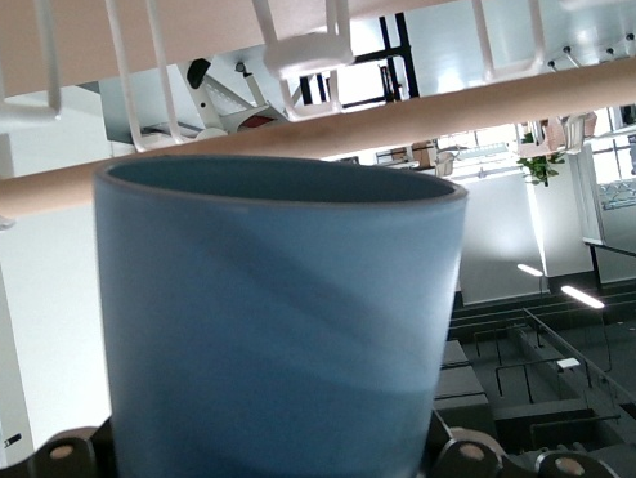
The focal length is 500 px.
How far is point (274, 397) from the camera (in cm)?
7.8
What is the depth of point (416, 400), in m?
0.092
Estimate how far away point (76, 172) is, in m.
0.162
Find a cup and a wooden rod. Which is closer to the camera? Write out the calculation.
Cup: pixel (280, 330), depth ≈ 7.5 cm
Wooden rod: pixel (323, 137), depth ≈ 15.0 cm
Comparison: 7.5 < 15.0
Closer to the camera: cup
